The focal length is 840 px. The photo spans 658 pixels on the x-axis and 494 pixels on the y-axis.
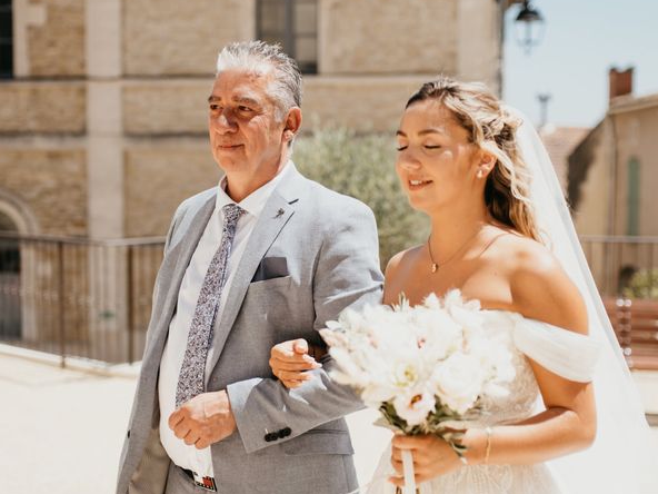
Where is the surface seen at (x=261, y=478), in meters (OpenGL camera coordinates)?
(-0.18, -0.63, -2.27)

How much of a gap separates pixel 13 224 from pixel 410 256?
12963 millimetres

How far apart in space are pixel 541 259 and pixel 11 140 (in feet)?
43.3

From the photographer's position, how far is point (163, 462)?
248 centimetres

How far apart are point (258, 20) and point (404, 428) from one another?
40.4 ft

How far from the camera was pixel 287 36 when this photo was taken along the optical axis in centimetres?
1333

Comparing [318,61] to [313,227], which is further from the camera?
[318,61]

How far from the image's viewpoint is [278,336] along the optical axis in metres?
2.28

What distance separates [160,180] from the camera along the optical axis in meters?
13.5

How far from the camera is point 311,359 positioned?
2.08 metres

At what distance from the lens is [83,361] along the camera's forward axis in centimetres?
844

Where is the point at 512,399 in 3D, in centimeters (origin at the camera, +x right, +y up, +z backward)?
(42, -35, -193)

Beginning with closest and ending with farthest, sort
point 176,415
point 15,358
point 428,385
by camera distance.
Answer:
point 428,385, point 176,415, point 15,358

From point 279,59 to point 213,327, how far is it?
0.77m

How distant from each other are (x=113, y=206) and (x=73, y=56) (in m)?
2.51

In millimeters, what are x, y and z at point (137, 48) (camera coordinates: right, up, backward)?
(-3067, 3173, -13360)

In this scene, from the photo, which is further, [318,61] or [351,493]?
[318,61]

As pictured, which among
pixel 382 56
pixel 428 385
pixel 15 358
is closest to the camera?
pixel 428 385

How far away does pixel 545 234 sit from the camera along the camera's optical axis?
7.08 ft

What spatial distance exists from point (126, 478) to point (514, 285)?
125cm

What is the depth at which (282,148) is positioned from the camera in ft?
7.99

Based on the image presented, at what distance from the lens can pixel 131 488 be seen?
8.00 feet
